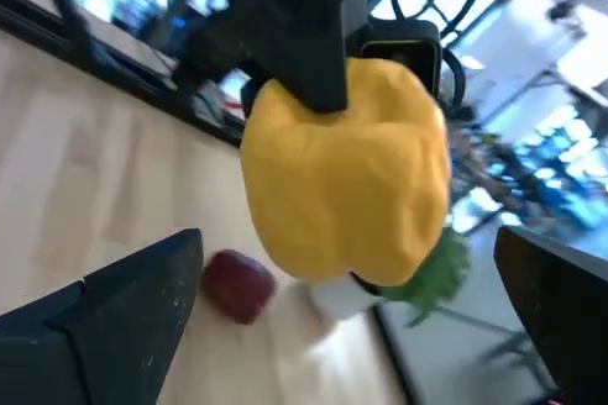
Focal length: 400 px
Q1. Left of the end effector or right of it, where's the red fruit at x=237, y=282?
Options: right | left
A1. left

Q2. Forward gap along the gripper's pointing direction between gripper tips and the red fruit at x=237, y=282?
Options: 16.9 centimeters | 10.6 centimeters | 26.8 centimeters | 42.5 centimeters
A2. 26.8 centimeters

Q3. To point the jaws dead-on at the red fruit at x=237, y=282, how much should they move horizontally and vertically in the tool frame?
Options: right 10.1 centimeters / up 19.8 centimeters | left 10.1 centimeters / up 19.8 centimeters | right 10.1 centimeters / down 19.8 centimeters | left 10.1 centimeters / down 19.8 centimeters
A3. left 10.1 centimeters / down 19.8 centimeters

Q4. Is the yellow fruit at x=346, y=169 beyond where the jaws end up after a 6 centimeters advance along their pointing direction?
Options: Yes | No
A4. No

